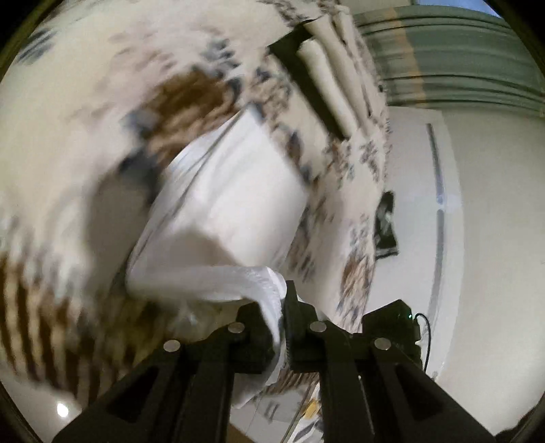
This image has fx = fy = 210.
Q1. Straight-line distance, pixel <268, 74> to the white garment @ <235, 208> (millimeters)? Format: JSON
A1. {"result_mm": 264}

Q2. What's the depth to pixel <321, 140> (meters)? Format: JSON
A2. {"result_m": 0.446}

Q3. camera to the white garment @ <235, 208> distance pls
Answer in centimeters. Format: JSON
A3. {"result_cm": 26.8}

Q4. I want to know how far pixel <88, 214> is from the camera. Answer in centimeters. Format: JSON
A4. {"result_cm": 13.8}

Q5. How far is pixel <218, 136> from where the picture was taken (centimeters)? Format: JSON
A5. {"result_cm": 24.5}

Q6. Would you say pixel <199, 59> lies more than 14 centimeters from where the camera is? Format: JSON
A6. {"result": true}

